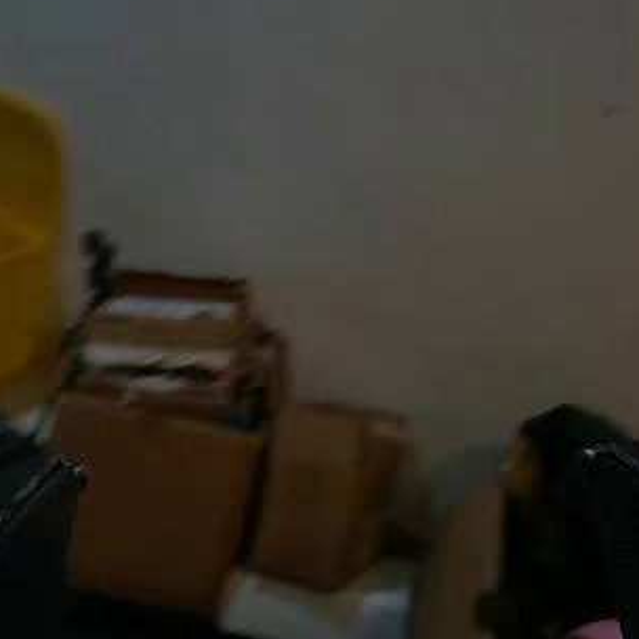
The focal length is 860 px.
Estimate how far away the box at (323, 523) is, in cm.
99.8
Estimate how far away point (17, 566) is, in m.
0.083
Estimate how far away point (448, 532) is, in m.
0.926
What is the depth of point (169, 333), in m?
1.011
